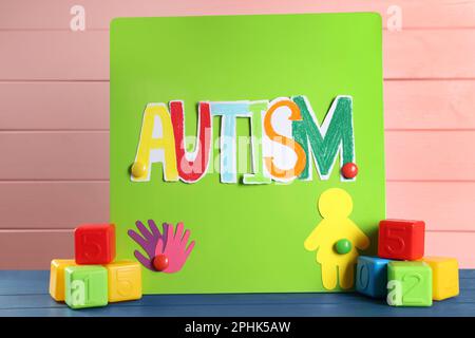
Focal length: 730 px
Question: Edge to edge, how wide is the yellow paper person figure? (Unit: millimeters) Answer in a sentence.
Answer: I'd say 68 millimeters.

Question: longest dimension the yellow paper person figure
(Unit: millimeters) Answer in a sentence.
Answer: My estimate is 105 millimeters.

Question: Please work out how wide the green cube at pixel <86, 286> is. (Unit: millimeters) Tell me briefly.
Answer: About 41 millimeters.

Question: Quick check: width of the red cube at pixel <401, 239>? (Unit: millimeters) Tell me briefly.
Answer: About 40 millimeters across.

